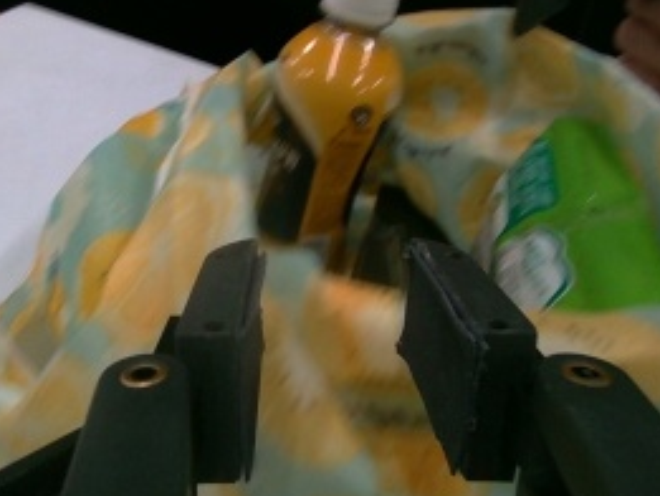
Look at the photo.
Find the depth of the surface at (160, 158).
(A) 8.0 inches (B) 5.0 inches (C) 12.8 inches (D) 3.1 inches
(A) 8.0 inches
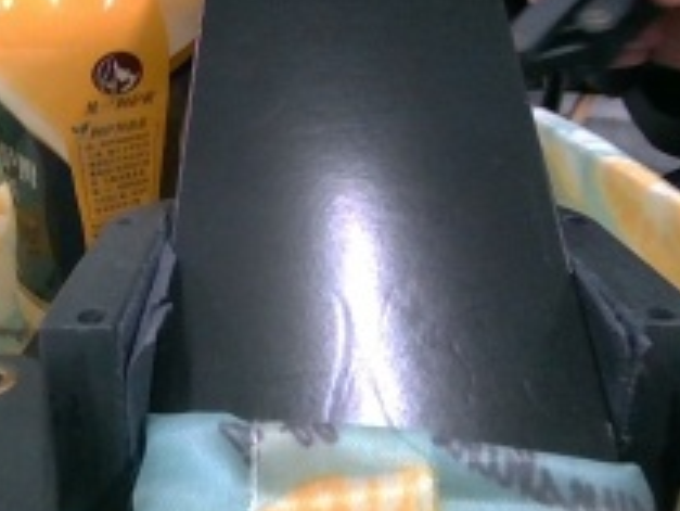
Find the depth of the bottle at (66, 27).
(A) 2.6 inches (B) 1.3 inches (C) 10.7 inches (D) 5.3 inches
(D) 5.3 inches
